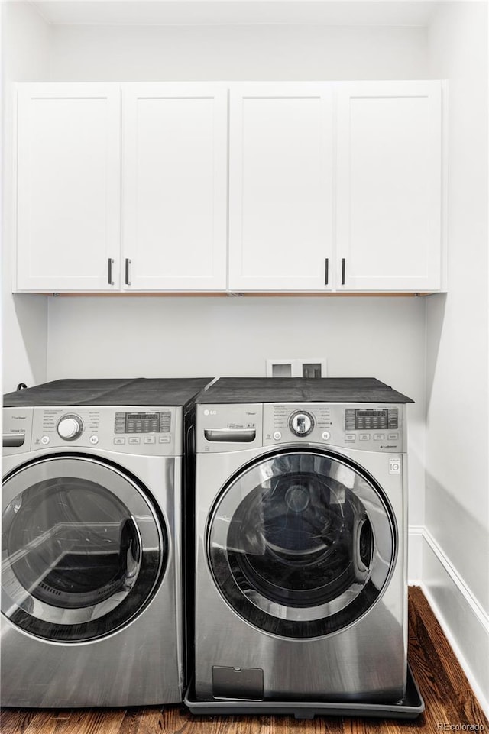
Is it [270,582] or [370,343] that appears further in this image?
[370,343]

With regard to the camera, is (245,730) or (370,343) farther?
(370,343)

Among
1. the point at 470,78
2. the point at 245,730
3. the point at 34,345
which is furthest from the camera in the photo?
the point at 34,345

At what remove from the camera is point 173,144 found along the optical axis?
6.99ft

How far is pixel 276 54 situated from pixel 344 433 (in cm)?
188

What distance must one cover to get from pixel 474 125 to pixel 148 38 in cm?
158

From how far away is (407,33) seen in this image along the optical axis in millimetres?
2422

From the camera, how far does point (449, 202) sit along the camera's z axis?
2094 millimetres

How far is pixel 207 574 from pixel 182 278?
115cm

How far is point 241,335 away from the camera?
251cm

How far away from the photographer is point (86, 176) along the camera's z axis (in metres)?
2.15

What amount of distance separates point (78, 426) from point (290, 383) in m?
0.86

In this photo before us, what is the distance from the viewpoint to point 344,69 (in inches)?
96.3

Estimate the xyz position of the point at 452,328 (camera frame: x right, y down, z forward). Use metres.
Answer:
(0.84, -0.15, 2.08)

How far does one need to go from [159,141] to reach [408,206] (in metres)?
1.06

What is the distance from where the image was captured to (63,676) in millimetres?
1668

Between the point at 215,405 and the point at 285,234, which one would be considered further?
the point at 285,234

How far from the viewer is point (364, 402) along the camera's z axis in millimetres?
1663

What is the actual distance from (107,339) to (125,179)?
77cm

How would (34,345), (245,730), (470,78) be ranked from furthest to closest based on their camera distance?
(34,345), (470,78), (245,730)

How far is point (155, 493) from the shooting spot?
164 centimetres

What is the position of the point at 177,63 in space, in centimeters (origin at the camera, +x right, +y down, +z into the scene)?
(-32, -145, 246)

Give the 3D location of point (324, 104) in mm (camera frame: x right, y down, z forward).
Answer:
(325, -1071, 2104)
